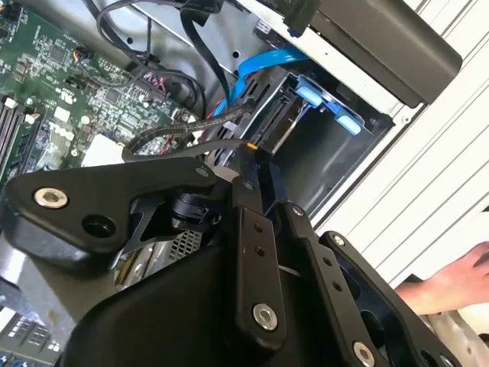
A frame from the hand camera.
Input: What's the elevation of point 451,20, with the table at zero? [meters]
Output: 0.000 m
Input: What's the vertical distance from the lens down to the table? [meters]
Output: 0.331 m
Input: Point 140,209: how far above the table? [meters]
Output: 0.255 m
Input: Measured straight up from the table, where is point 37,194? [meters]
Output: 0.273 m
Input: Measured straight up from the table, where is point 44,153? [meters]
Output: 0.022 m
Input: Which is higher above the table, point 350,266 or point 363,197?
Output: Point 350,266
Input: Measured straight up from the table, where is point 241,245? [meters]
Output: 0.266 m
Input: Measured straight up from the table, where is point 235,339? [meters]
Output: 0.292 m
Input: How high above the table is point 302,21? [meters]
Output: 0.192 m
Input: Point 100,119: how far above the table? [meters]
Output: 0.017 m
